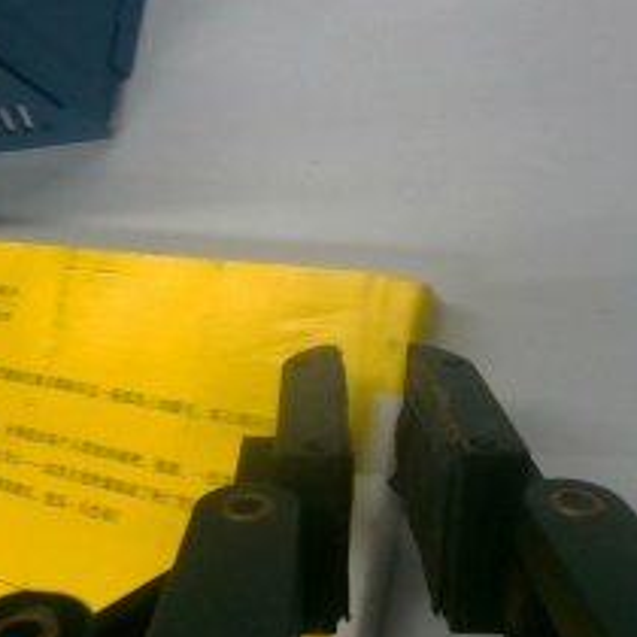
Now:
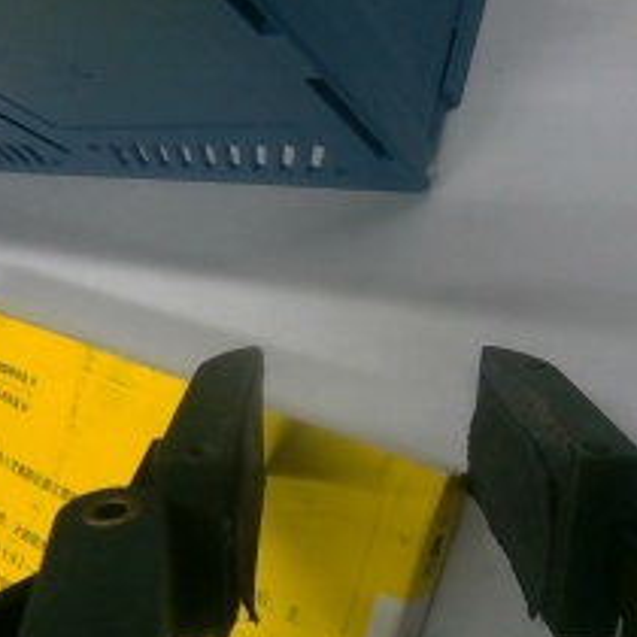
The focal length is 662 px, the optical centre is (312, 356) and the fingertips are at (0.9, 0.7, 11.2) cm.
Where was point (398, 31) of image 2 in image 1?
[51, 17]
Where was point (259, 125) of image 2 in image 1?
out of view
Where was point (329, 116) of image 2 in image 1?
[5, 75]
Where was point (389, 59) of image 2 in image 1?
[43, 34]
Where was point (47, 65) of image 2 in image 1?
out of view
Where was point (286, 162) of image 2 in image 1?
[8, 125]
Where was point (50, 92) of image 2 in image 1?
out of view
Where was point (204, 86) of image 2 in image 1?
out of view
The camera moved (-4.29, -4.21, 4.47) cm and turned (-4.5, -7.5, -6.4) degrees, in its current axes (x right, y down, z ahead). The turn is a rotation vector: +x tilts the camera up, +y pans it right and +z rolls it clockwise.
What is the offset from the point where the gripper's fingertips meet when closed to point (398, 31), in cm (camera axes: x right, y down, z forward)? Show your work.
Same point in image 1: (51, 17)
Lens distortion: small
Without the rotation = (51, 17) rotated by (4.5, 7.5, 6.4) degrees = (179, -59)
Parallax in x = 179 - 398 = -219 px
Pixels from centre = 179 - 312 = -133 px
Depth = (focal length * move right - pixels from centre * move ahead) / parallax = (662 * (-4.29) - (-133) * 4.47) / (-219) = (-2839.98 - (-594.51)) / (-219) = -2245.47 / (-219) = 10.3 cm
Right of the camera = (x - centre x) * depth / focal length = (398 - 312) * 10.3 / 662 = 1.3 cm
Down from the camera = (y - centre y) * depth / focal length = (31 - 356) * 10.3 / 662 = -5.1 cm
From the fingertips = (right, down, depth) - fingertips = (1.3, -5.1, 10.3) - (0.9, 0.7, 11.2) = (0.4, -5.8, -0.9) cm
Between the fingers? no
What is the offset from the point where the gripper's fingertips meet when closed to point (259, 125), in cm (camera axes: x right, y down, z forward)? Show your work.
Same point in image 1: out of view, so can't triangulate
Estimated depth ~ 10.9 cm
Right of the camera = (x - centre x) * depth / focal length = (259 - 312) * 10.9 / 662 = -0.9 cm
Down from the camera = (y - centre y) * depth / focal length = (125 - 356) * 10.9 / 662 = -3.8 cm
From the fingertips = (right, down, depth) - fingertips = (-0.9, -3.8, 10.9) - (0.9, 0.7, 11.2) = (-1.8, -4.5, -0.3) cm
Between the fingers? no
